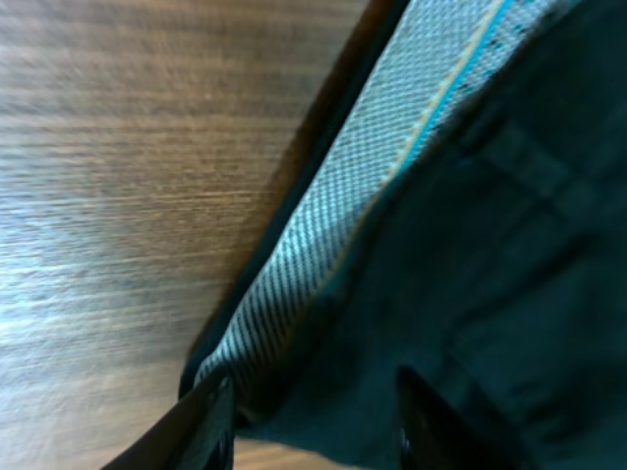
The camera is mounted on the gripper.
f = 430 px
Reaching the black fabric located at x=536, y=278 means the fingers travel 7cm to the right, 0cm up and 5cm forward.
